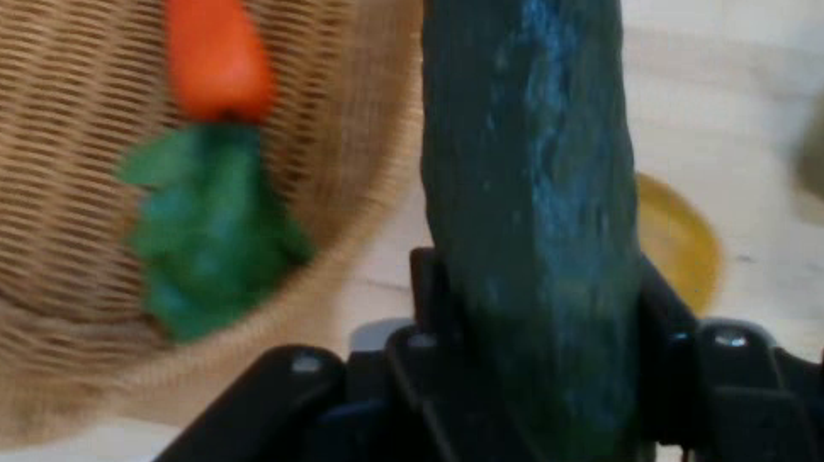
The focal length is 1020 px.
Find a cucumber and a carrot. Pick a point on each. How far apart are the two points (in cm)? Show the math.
Cucumber: at (529, 167), depth ≈ 14.7 cm
Carrot: at (218, 61), depth ≈ 41.2 cm
Offset in the image plane ≈ 8.3 cm
Depth offset = 41.2 - 14.7 = 26.5 cm
Straight-line distance = sqrt(offset in the image plane^2 + depth offset^2) = sqrt(8.3^2 + 26.5^2) = 27.8 cm
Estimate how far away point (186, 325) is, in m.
0.386
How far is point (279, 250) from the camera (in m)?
0.398
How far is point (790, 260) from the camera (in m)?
0.412
